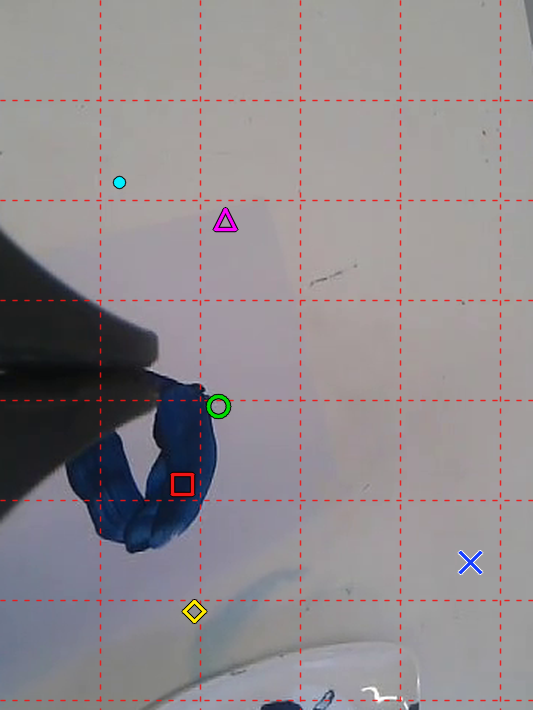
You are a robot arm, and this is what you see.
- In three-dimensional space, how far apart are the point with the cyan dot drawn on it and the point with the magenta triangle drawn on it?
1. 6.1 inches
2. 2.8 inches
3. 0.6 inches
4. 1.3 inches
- 2
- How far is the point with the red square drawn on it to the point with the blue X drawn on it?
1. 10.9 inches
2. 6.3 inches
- 1
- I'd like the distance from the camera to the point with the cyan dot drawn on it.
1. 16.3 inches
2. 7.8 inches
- 1
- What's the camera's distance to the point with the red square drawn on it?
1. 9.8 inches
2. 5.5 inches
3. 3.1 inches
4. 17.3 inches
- 4
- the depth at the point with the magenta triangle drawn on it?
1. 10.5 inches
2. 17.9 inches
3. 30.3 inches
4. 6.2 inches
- 2
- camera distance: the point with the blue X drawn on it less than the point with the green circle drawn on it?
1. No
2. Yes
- 1
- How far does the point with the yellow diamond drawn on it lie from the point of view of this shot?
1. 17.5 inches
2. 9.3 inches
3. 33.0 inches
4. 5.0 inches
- 1
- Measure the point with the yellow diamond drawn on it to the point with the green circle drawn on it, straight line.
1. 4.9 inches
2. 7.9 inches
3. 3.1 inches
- 1
